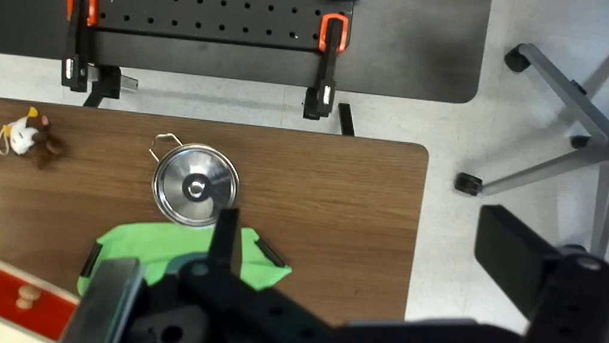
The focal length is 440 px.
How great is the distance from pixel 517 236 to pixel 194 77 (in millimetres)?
1113

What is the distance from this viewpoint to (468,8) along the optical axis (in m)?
0.491

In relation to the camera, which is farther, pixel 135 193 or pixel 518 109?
pixel 518 109

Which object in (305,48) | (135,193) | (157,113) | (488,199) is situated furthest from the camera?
(488,199)

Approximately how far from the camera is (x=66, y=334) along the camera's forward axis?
0.086m

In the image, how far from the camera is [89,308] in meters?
0.094

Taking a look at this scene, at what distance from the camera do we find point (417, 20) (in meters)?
0.493

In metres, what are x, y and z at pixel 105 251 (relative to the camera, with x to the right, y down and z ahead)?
(-0.252, 0.101, 0.545)

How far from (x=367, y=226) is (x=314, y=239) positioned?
7.1cm

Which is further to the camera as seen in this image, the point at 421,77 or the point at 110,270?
the point at 421,77

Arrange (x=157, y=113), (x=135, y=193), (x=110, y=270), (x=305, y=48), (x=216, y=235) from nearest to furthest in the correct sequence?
(x=110, y=270), (x=216, y=235), (x=305, y=48), (x=135, y=193), (x=157, y=113)

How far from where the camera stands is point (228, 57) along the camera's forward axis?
49.3 centimetres

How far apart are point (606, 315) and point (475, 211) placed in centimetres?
128.2

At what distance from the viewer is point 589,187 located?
130.1 centimetres

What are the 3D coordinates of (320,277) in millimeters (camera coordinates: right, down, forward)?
(21, 139, 575)

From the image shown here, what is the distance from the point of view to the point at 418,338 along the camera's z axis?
9.2cm

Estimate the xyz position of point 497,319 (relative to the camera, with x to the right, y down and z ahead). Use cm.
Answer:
(57.3, 44.1, 131.9)

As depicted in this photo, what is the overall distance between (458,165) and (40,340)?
1116 mm

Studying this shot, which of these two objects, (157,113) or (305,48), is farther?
(157,113)

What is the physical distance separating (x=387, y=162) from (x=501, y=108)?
85.3 centimetres

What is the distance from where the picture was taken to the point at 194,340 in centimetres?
11.3

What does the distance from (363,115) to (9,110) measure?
2.868 ft

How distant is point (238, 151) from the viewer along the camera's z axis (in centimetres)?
54.6
